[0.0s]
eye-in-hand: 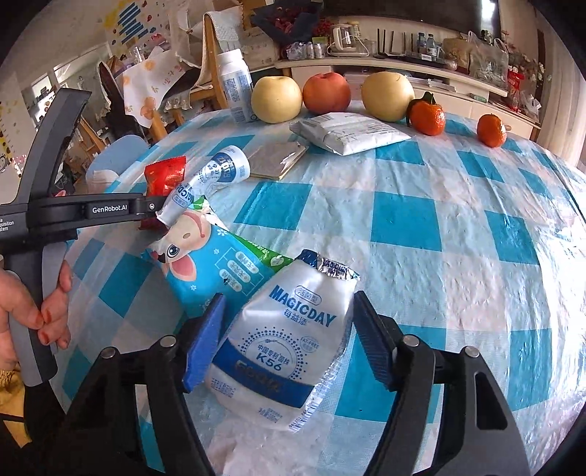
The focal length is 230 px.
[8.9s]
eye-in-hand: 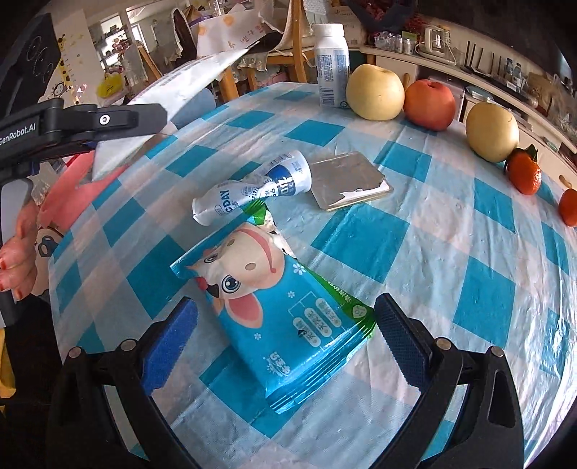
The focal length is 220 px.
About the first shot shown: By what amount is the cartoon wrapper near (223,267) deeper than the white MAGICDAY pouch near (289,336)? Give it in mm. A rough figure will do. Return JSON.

{"value_mm": 40}

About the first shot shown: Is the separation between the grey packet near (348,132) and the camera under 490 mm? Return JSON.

{"value": true}

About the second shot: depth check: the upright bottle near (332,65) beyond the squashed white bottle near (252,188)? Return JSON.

{"value": true}

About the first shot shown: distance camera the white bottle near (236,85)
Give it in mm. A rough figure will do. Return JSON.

{"value_mm": 289}

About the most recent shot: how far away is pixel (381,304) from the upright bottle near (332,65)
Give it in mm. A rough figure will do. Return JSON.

{"value_mm": 296}

